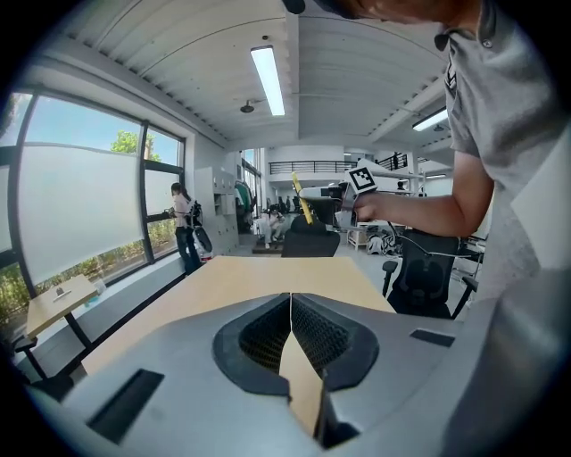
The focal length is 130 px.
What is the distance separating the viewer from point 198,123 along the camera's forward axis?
201.0cm

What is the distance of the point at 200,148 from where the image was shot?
2.347 m

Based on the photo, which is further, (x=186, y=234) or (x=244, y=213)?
(x=244, y=213)

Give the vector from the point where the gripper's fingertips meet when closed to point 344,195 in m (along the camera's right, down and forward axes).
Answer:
(0.124, -0.134, 0.194)

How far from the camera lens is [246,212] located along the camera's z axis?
4.208m

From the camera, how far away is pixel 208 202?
2339 mm

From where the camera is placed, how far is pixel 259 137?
10.416 feet

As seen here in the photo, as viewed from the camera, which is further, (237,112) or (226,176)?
(226,176)

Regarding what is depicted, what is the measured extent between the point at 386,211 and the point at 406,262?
3.713 ft

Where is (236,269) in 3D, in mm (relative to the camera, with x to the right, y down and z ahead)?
(-324, 249, 786)

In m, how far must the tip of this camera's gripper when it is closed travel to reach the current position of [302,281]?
0.574

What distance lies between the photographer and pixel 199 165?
2406 mm

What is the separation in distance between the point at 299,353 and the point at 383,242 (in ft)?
10.499

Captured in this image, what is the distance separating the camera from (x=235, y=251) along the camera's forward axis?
10.408 feet

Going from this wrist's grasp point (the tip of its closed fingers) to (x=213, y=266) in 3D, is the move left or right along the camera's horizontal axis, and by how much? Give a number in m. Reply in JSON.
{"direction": "left", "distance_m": 0.505}

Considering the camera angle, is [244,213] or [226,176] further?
[244,213]

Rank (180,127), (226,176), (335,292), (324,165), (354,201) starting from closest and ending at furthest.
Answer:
1. (354,201)
2. (335,292)
3. (180,127)
4. (226,176)
5. (324,165)

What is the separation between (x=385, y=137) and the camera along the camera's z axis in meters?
2.798

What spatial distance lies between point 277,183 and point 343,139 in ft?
9.873

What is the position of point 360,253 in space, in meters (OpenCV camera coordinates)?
(1.655, 0.584, 2.908)

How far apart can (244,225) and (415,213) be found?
170.49 inches

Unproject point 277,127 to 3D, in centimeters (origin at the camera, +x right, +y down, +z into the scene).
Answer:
(-28.1, -246.9, 283.1)

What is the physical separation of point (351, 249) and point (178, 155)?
4.457 meters

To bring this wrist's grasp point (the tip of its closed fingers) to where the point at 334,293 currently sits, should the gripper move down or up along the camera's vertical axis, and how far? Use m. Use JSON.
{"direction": "down", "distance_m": 0.225}

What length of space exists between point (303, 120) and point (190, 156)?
2.504m

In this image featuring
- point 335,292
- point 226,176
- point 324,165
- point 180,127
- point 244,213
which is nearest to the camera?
point 335,292

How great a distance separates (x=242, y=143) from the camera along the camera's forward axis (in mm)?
3275
